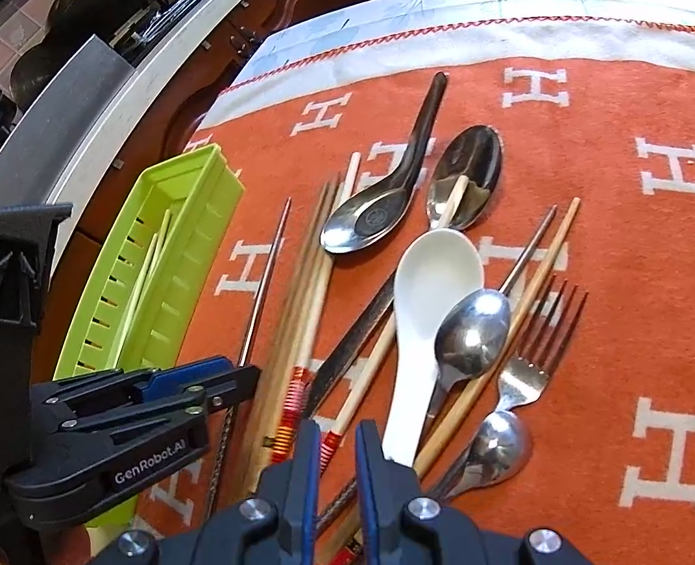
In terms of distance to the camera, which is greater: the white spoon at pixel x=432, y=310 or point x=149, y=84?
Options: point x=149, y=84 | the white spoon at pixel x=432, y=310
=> point x=149, y=84
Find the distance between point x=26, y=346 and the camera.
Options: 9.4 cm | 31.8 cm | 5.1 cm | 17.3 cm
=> 9.4 cm
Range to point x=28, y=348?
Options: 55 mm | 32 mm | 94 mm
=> 94 mm
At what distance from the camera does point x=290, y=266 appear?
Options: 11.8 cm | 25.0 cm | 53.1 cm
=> 25.0 cm
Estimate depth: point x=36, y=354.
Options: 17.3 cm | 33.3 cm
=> 33.3 cm
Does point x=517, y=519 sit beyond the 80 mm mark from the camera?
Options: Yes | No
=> Yes
